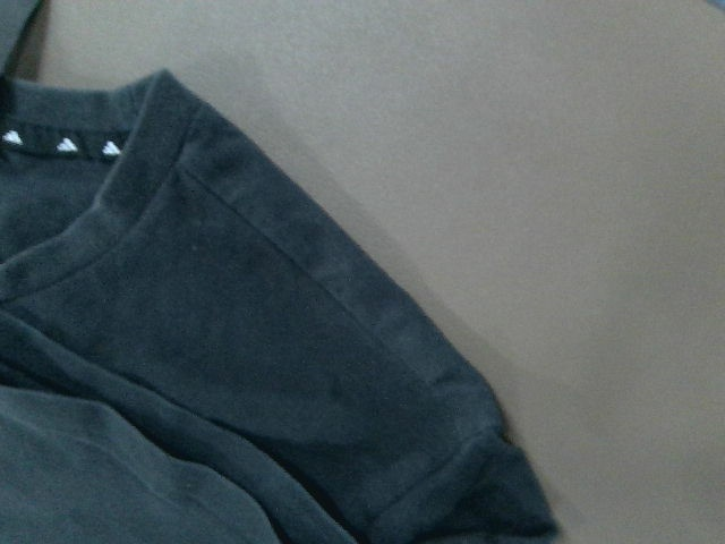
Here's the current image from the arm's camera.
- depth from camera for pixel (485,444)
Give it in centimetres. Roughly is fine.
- I'd say 15 cm.
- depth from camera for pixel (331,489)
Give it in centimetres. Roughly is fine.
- I'd say 17 cm.
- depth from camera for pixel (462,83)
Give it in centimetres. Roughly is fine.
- I'd say 15 cm.
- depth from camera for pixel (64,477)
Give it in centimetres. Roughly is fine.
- I'd say 19 cm.
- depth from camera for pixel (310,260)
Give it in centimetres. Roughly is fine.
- I'd say 16 cm.
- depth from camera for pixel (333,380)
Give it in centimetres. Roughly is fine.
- I'd say 17 cm.
